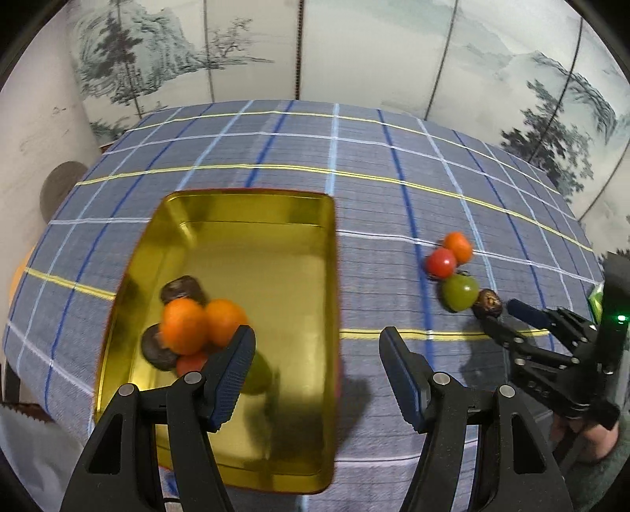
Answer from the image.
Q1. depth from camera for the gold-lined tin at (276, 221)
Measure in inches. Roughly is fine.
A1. The camera is 10in from the gold-lined tin at (276, 221).

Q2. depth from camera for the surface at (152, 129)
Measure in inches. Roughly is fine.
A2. The camera is 16in from the surface at (152, 129).

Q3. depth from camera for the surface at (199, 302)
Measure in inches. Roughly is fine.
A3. The camera is 7in from the surface at (199, 302).

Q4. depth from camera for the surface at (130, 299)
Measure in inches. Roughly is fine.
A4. The camera is 6in from the surface at (130, 299).

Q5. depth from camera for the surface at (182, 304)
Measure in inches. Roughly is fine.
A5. The camera is 6in from the surface at (182, 304).

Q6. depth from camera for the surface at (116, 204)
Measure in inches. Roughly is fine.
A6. The camera is 11in from the surface at (116, 204).

